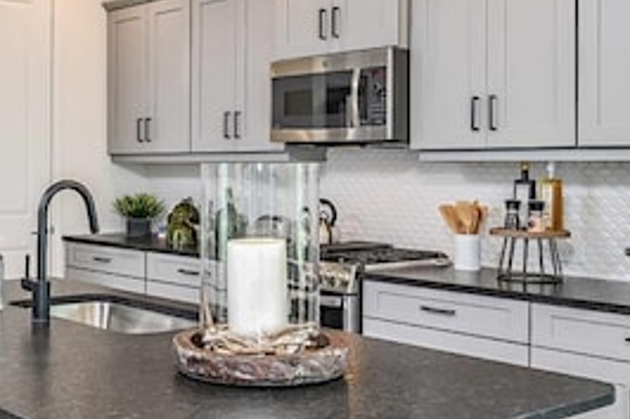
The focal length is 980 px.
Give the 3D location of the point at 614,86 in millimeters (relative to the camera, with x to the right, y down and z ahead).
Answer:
(1036, -437, 3635)

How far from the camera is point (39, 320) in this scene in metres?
2.63

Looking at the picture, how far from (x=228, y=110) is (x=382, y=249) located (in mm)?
1193

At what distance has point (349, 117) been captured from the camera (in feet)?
14.3

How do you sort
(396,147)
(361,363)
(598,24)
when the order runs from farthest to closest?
(396,147) > (598,24) > (361,363)

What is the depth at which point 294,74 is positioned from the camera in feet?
15.2

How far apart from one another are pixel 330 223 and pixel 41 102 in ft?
6.57

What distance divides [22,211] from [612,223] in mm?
3253

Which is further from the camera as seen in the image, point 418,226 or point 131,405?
point 418,226

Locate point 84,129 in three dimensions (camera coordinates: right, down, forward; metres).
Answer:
(-1.42, -0.49, 5.91)

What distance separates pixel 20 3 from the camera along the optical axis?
5.54m

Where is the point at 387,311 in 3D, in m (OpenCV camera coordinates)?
(0.28, 0.40, 4.01)

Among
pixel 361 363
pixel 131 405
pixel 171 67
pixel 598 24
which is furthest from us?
pixel 171 67

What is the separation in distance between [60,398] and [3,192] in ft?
12.9

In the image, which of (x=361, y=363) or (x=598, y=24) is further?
(x=598, y=24)

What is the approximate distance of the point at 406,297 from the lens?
3941 millimetres

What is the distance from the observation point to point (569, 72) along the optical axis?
148 inches

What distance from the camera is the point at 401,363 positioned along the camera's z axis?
2.24 meters

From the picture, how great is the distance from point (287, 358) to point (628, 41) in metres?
2.18

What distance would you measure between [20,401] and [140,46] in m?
4.18

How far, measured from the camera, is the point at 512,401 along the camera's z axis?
6.32ft

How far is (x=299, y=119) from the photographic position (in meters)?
4.62

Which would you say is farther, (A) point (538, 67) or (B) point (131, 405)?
(A) point (538, 67)
